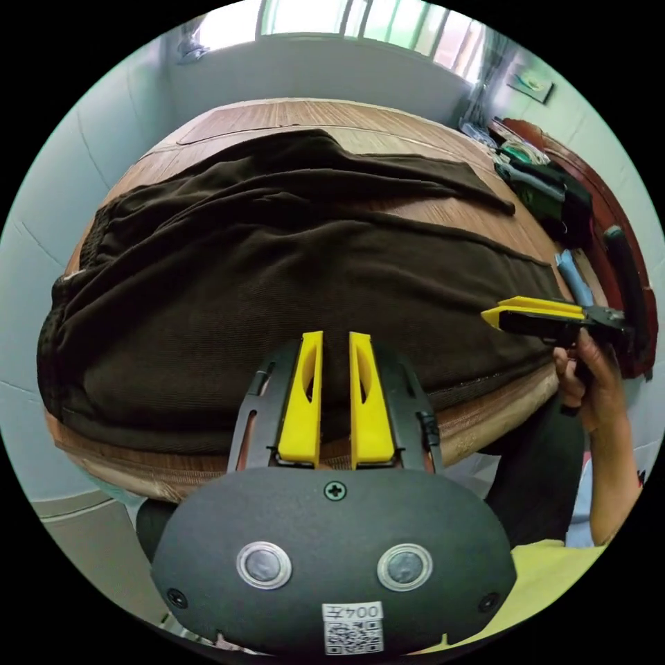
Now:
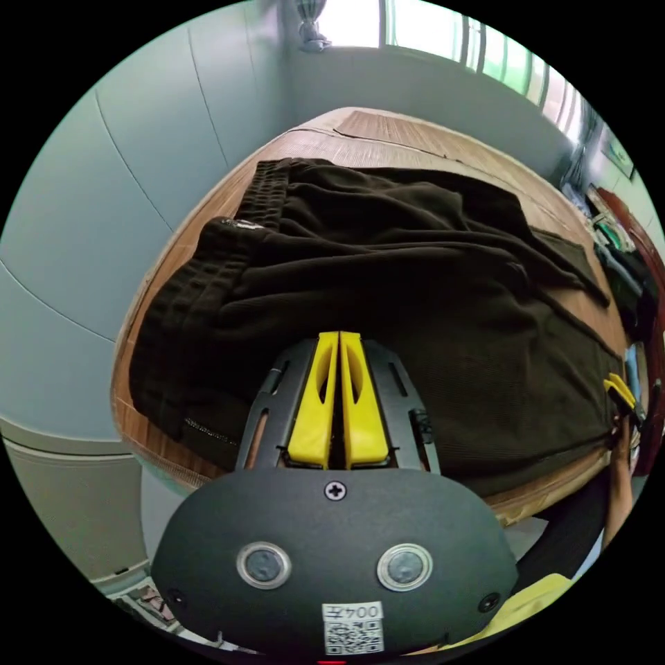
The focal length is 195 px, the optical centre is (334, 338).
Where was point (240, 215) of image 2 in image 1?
[80, 263]
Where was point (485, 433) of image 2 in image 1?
[210, 387]
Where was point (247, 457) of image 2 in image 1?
on the gripper
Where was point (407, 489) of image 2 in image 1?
on the gripper
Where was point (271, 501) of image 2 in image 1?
on the gripper
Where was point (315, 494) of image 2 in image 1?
on the gripper
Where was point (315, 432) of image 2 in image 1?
moved
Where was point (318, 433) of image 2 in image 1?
moved
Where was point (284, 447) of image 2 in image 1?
on the gripper
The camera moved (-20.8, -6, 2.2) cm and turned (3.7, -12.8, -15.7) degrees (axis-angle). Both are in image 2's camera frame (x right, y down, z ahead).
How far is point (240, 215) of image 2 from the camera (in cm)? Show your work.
In image 1: (80, 263)
Lens distortion: too large to triangulate
Estimated depth ≈ 18.2 cm
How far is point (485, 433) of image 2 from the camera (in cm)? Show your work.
In image 1: (210, 387)
Lens distortion: too large to triangulate
Estimated depth ≈ 12.8 cm
